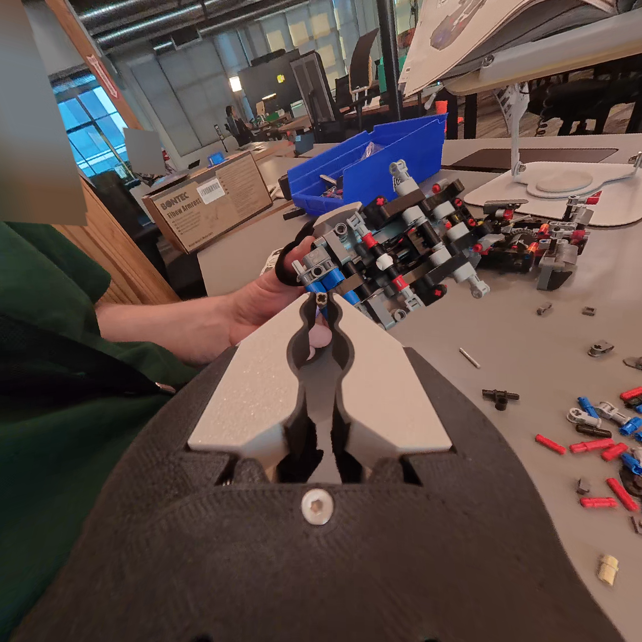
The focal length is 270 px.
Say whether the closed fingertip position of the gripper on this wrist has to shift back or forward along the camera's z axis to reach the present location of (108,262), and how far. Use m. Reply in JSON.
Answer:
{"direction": "forward", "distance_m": 0.406}

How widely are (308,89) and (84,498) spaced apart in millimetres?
1992

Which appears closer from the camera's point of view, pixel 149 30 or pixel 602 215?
pixel 602 215

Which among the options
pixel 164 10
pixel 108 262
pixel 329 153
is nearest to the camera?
pixel 108 262

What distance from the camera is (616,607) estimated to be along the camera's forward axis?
12.6cm

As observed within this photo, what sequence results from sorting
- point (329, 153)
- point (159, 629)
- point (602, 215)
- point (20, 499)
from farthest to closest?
point (329, 153) > point (602, 215) > point (20, 499) > point (159, 629)

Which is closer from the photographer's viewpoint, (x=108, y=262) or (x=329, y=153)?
(x=108, y=262)

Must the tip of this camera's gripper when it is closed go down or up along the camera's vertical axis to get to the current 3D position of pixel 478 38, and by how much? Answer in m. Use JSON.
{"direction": "up", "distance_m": 0.316}

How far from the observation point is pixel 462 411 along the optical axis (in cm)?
7.2

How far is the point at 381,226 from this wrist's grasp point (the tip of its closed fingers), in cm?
5.7

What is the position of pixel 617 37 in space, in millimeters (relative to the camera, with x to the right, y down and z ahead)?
(286, -273, 260)

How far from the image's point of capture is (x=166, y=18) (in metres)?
4.50

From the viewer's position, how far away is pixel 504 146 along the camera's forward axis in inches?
23.17

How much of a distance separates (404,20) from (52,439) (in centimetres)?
723.2

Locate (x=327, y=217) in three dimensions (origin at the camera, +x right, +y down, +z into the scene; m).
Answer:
(0.005, -0.077, 0.200)

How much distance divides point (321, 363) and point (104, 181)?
6.59 meters

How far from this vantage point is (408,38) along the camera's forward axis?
144.04 inches

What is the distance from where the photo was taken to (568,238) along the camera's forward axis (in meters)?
0.27

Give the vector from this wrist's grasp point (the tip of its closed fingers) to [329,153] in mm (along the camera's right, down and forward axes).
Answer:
(21, -393, 503)

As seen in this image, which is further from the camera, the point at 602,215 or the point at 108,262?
the point at 108,262

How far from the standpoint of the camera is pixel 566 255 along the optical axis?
0.851 feet

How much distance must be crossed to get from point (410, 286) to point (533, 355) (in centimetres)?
14.7

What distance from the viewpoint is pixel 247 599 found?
0.04 meters

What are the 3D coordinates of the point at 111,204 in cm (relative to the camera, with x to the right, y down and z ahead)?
(-90.8, -50.5, 117.0)

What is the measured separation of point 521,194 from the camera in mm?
417

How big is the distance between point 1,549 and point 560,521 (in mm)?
282

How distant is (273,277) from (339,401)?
0.19 m
